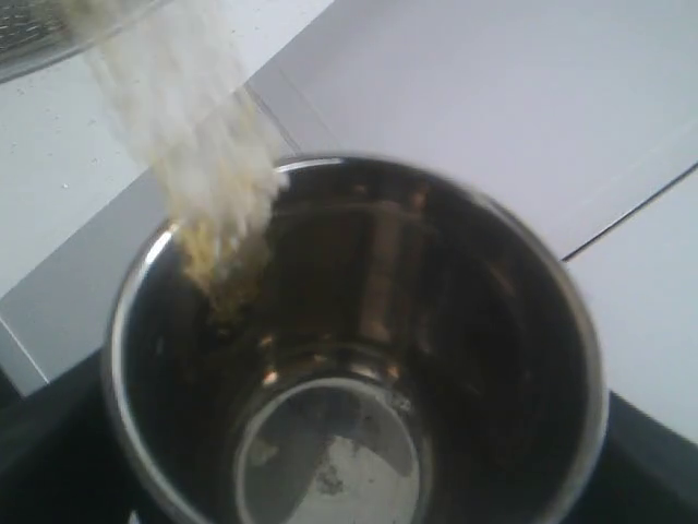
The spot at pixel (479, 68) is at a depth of 0.842 meters.
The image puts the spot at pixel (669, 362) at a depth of 0.827 meters.
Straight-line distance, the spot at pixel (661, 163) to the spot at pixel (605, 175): 0.081 meters.
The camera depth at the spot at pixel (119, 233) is 0.923 meters.
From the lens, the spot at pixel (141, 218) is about 0.917 meters away.
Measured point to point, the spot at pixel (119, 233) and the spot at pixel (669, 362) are 0.907 meters apart.
